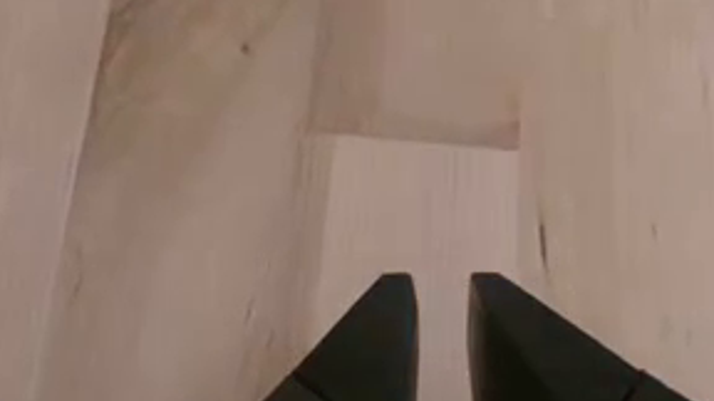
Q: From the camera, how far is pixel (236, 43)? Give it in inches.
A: 6.8
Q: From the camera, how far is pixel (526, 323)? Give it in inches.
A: 3.5
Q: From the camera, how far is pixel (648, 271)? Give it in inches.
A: 6.5
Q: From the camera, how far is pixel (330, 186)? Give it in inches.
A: 6.5
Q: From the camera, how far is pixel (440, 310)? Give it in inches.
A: 6.3
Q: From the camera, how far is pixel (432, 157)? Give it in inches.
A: 6.7
